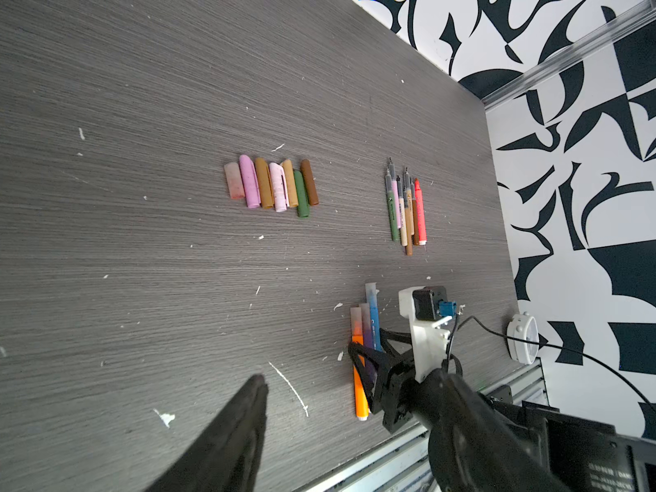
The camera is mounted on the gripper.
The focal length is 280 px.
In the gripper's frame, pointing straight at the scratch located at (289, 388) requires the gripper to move down.
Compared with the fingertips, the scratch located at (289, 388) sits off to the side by 69 mm left.
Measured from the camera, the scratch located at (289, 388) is 317 mm away.
